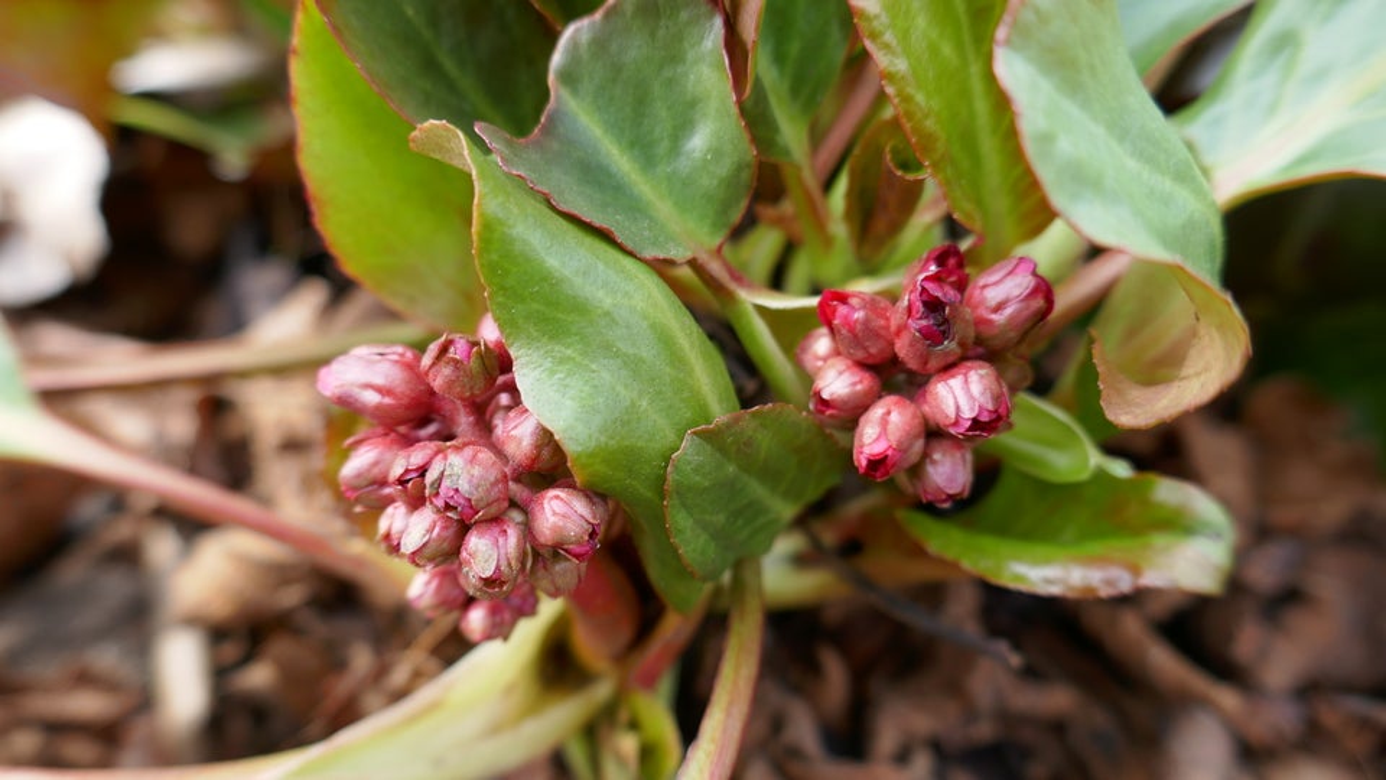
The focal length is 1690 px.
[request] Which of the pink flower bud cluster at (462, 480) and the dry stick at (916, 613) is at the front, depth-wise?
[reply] The pink flower bud cluster is in front.
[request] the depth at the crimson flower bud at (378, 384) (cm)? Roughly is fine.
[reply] It's 30cm away.
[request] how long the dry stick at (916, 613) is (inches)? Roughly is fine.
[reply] 2in or so.
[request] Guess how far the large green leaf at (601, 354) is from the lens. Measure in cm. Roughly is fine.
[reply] 28cm from the camera.
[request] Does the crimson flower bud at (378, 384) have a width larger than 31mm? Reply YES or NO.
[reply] NO
